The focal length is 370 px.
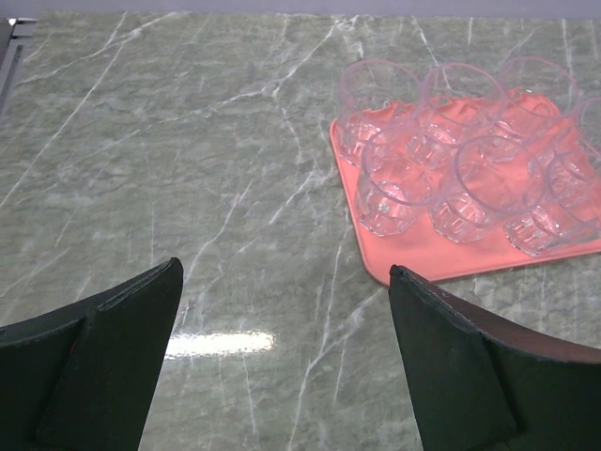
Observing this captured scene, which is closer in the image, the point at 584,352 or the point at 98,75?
the point at 584,352

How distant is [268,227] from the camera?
0.393 metres

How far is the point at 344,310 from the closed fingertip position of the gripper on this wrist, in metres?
0.227

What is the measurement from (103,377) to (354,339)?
0.938 ft

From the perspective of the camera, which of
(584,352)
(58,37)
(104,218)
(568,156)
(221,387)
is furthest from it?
(58,37)

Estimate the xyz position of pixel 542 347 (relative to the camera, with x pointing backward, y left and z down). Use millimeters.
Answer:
(-69, -46, 23)

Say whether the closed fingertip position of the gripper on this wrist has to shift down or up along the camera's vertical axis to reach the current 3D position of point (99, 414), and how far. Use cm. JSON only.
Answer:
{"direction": "down", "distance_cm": 2.9}

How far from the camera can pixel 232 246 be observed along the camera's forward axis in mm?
381

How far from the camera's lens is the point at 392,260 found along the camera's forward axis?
38.2cm

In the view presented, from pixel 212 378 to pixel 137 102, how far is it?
0.338 m

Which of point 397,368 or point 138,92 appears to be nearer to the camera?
point 397,368

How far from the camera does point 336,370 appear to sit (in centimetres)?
33.8

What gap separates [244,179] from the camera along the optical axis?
41.6 centimetres

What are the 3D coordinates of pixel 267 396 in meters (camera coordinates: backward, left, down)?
(-0.326, 0.028, 0.150)

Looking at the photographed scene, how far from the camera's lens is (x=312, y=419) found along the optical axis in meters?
0.320

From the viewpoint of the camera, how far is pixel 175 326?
1.134 ft

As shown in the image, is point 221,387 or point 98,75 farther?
point 98,75

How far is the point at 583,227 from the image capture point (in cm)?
40.8

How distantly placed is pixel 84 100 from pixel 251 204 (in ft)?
0.834

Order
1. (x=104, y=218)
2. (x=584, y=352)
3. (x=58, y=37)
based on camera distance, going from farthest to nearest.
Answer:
(x=58, y=37) > (x=104, y=218) > (x=584, y=352)

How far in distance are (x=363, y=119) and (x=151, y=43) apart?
0.308m

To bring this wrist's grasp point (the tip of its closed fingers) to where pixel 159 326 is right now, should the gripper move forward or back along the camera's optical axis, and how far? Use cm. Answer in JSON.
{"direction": "back", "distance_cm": 2.3}

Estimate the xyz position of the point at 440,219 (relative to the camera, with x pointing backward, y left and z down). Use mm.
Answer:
(-403, -156, -9)

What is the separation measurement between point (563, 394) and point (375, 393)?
0.309 meters

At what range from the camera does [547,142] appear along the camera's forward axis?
45.7cm

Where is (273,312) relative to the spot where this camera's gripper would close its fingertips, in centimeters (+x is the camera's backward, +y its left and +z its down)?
(-20.7, 1.9, 6.4)

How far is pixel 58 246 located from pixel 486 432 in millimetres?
411
